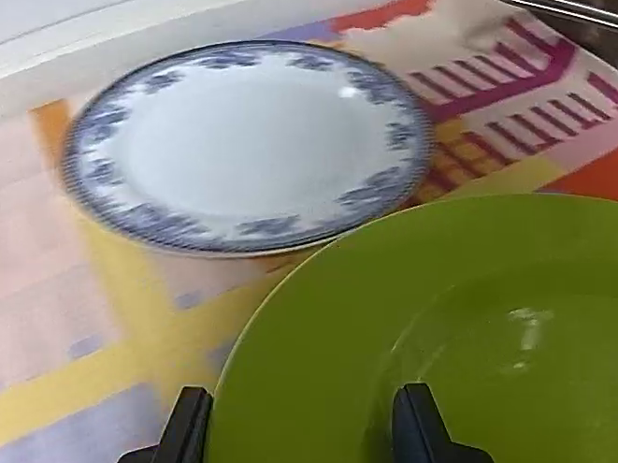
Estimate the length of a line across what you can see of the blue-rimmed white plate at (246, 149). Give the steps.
Actual size ≈ 21.6 cm
Opposite edges: (59, 167), (432, 132)
Size in pixels = √((432 − 59)² + (167 − 132)²) = 375 px
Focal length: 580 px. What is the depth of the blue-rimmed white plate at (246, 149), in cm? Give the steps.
Depth = focal length × actual size ÷ size in pixels = 580 × 21.6 ÷ 375 = 33.4 cm
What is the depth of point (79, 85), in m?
0.367
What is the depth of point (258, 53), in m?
0.399
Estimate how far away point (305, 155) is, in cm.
32.5
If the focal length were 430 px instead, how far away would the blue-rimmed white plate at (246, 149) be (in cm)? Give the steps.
Depth = focal length × actual size ÷ size in pixels = 430 × 21.6 ÷ 375 = 24.8 cm
